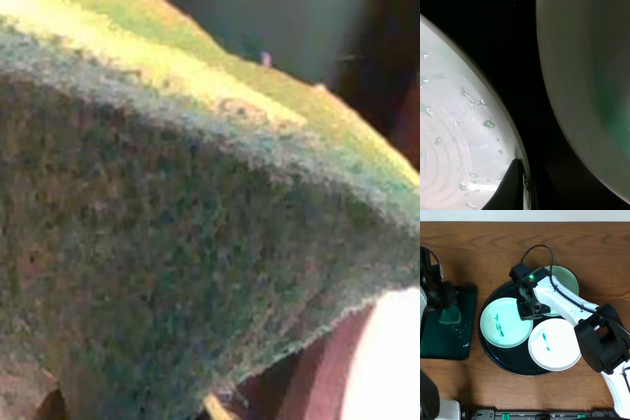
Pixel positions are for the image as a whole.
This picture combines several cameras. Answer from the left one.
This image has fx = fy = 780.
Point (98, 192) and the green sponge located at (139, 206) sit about 5 mm from each other.
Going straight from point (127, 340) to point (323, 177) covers 27 mm.
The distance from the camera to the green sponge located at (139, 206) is 80 mm.
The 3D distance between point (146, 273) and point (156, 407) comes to 15 mm.
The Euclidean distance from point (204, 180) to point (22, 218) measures 21 mm.
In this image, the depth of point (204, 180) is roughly 79 mm.
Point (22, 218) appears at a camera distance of 85 mm.
